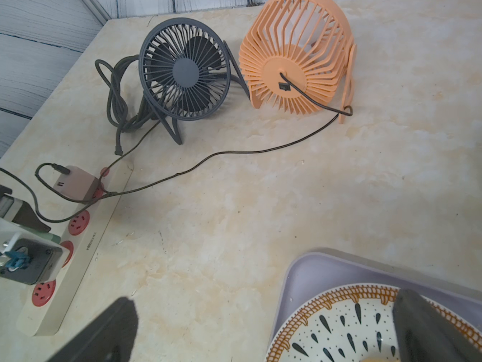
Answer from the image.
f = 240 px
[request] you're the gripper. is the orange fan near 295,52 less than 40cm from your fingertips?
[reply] yes
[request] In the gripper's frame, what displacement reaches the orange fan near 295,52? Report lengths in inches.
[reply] right by 2in, up by 3in, forward by 10in
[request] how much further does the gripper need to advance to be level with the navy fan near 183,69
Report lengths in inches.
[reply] 12in
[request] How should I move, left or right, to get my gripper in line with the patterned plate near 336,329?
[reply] right
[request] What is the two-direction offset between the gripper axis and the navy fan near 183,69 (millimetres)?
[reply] left by 103mm, up by 45mm
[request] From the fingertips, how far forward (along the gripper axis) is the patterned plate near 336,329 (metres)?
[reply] 0.07m
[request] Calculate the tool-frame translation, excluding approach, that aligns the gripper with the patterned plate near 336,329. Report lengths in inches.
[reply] right by 3in, down by 5in
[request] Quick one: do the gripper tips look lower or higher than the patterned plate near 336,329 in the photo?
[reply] higher
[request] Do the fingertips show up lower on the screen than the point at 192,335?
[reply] no
